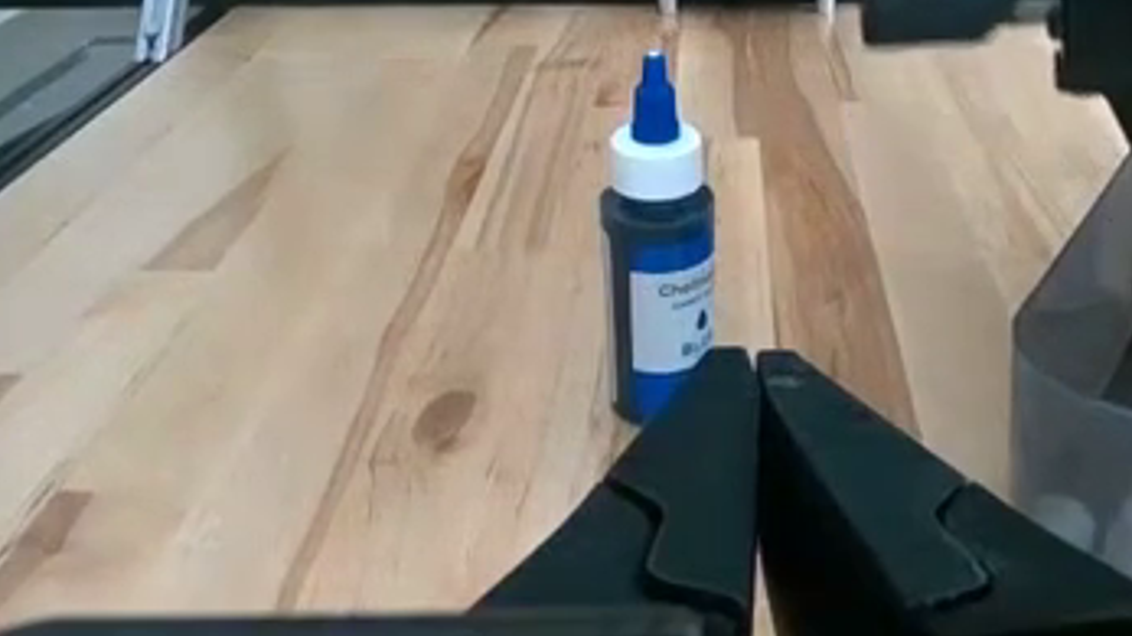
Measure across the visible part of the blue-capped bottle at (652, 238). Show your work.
True span ≈ 3.1 cm
Endpoints: (608, 238), (712, 238)
Span in pixels = 712 − 608 = 104 px
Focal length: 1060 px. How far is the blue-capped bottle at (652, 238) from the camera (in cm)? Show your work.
Distance from the camera = focal length × true span / span in pixels = 1060 × 3.1 / 104 = 31.6 cm
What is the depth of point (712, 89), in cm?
59.6
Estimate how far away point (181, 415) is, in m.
0.351
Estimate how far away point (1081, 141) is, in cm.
52.6
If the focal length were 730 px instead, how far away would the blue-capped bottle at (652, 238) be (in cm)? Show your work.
Distance from the camera = focal length × true span / span in pixels = 730 × 3.1 / 104 = 21.8 cm
